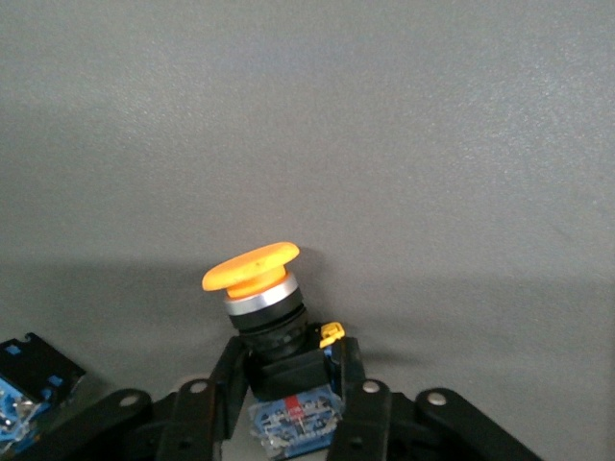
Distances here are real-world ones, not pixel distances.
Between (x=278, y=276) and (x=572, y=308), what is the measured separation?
129 mm

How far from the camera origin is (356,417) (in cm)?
9.7

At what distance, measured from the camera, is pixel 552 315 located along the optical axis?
16.2 centimetres

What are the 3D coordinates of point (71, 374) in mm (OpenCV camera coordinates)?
(-108, 65, 167)

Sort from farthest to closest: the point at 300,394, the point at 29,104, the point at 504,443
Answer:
the point at 29,104 > the point at 300,394 > the point at 504,443

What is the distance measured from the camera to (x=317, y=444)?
145 millimetres

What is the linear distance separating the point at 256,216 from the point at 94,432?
0.316 feet

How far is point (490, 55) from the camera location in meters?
0.155

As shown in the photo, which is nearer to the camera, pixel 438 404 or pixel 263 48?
pixel 438 404

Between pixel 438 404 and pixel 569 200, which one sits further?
pixel 569 200

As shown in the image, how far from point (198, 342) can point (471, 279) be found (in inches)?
4.96

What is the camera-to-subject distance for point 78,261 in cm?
17.0

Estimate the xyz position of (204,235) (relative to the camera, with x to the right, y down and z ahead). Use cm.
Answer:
(-4.7, 0.2, 16.6)

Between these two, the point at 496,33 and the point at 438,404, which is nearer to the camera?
the point at 438,404

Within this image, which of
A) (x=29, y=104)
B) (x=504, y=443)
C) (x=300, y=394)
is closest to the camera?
(x=504, y=443)

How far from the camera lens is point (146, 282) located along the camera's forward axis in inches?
6.66

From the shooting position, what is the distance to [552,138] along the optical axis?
0.513 ft

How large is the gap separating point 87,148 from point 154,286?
69 millimetres

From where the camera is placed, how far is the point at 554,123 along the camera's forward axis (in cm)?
15.6

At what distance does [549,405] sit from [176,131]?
0.678 ft

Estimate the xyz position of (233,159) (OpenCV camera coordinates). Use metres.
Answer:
(-0.034, -0.032, 0.163)

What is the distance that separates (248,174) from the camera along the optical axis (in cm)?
16.3

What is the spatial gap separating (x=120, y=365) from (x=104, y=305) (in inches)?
1.15
